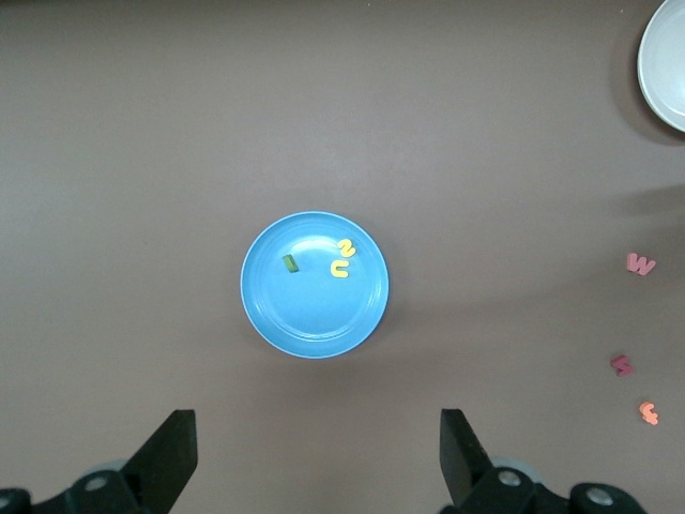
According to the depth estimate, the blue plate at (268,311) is 0.565 meters from the camera.
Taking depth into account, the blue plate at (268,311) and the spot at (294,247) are 0.093 meters apart.
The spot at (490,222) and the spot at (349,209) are 0.193 meters apart.
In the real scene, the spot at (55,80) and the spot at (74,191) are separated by 0.149 meters, point to point.
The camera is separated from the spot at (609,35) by 0.538 meters.
